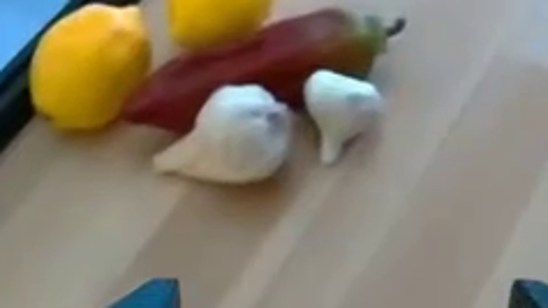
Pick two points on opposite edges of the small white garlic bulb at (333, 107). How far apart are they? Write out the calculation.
Real span ≈ 3.5 cm
Endpoints: (308, 79), (357, 134)
Apparent span = √((357 - 308)² + (134 - 79)²) = 74 px
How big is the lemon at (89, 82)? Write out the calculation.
Real span ≈ 6.0 cm
Endpoints: (89, 5), (89, 128)
Apparent span = 128 - 5 = 123 px
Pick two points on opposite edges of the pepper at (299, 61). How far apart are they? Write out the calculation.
Real span ≈ 14.3 cm
Endpoints: (124, 120), (402, 27)
Apparent span = √((402 - 124)² + (120 - 27)²) = 293 px
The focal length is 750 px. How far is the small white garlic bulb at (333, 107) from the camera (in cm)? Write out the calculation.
Depth = focal length × real span / apparent span = 750 × 3.5 / 74 = 35.5 cm
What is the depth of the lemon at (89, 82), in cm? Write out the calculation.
Depth = focal length × real span / apparent span = 750 × 6.0 / 123 = 36.6 cm
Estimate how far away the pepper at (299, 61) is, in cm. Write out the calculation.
Depth = focal length × real span / apparent span = 750 × 14.3 / 293 = 36.6 cm
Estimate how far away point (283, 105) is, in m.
0.347
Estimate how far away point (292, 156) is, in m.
0.363
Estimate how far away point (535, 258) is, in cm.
32.3
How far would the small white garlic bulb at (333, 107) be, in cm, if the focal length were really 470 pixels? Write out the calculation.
Depth = focal length × real span / apparent span = 470 × 3.5 / 74 = 22.2 cm
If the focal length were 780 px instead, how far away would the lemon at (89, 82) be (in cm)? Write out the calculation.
Depth = focal length × real span / apparent span = 780 × 6.0 / 123 = 38.0 cm
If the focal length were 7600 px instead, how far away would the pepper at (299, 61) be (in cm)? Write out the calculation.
Depth = focal length × real span / apparent span = 7600 × 14.3 / 293 = 370.9 cm
